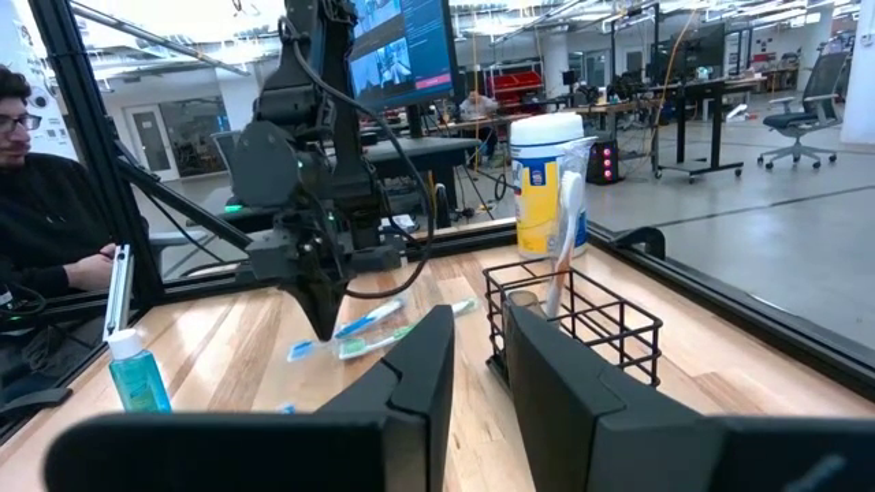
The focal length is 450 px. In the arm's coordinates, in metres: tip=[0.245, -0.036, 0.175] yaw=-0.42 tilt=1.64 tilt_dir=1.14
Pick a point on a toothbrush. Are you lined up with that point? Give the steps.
Toothbrush: at (572, 182)
Where the gripper would land if lowered vertically: below the image
Gap right in the image ≈ 0.092 m
Gap up in the image ≈ 0.240 m
Image right, in the arm's axes = (cos(yaw), sin(yaw)) = (cos(-0.42), sin(-0.42)) = (0.913, -0.408)
Image up, in the arm's axes = (-sin(yaw), cos(yaw)) = (0.408, 0.913)
Move = gap right * image right + gap up * image up = 0.092 * (0.913, -0.408) + 0.240 * (0.408, 0.913) = (0.182, 0.182) m
Goal = tip + move = (0.245, -0.036) + (0.182, 0.182) = (0.427, 0.146) m
Distance to move = sqrt(0.182^2 + 0.182^2) = 0.257 m
Lined up (within 0.02 m)? 0.257 >= 0.02, so no
